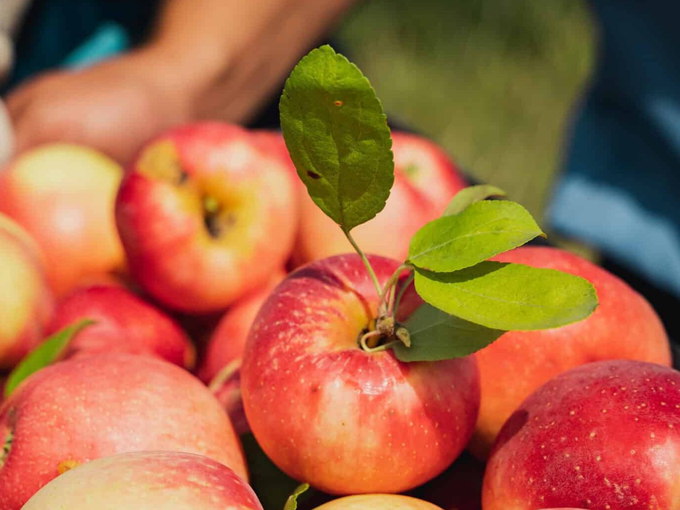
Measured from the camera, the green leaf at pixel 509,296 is 390 mm away.
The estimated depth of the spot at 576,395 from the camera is 412 mm.
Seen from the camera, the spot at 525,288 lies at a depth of 389 mm.
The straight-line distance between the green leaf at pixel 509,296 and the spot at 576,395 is 43 mm.
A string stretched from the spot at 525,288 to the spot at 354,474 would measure 75 mm.
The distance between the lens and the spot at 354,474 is 417 mm.
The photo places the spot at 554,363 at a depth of 455 mm.
